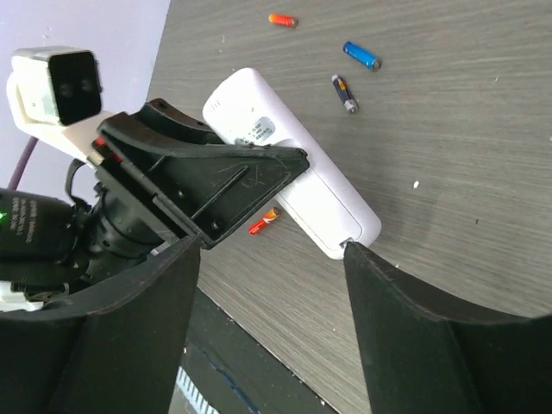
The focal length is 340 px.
Relative to the gripper, is the blue battery at pixel (371, 60) on the left? Reply YES or NO.

NO

Quick check: fingertips to the blue battery at pixel (371, 60), along the approach axis, how far?

18.8 cm

